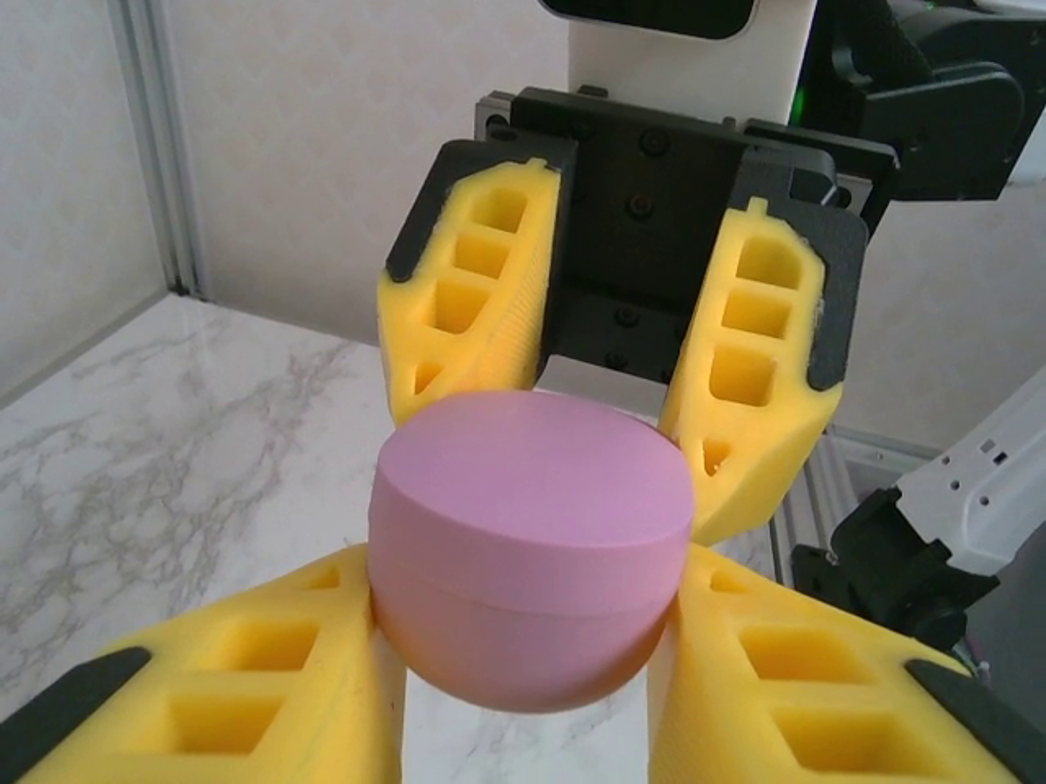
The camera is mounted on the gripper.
From this photo, how wide is the charging case?
Around 35 millimeters.
